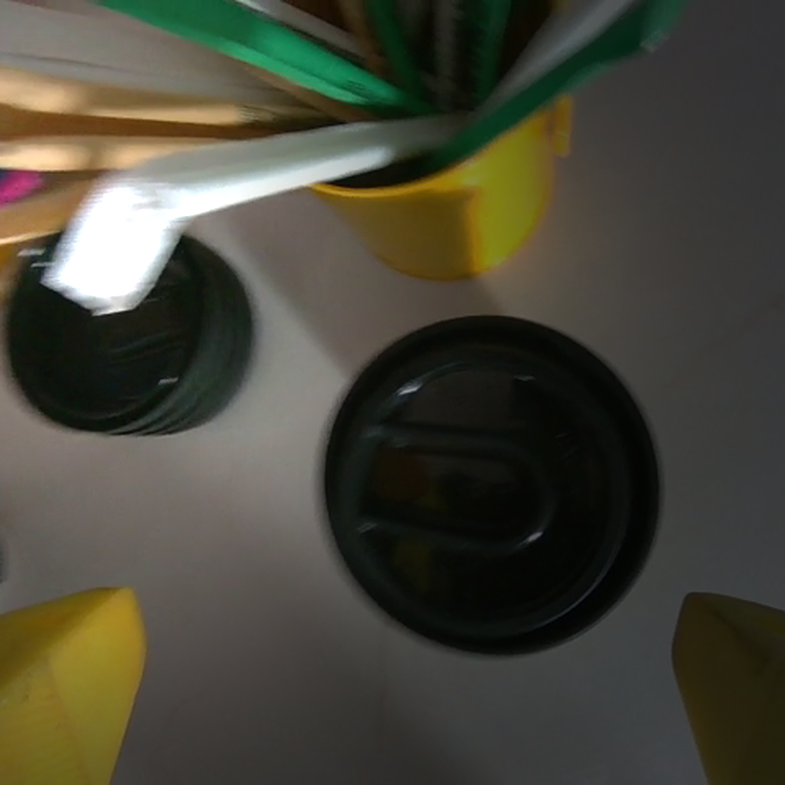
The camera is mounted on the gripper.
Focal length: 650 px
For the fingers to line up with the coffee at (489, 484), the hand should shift 2.0 cm to the right.
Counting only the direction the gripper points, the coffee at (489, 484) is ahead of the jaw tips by 6.6 cm.
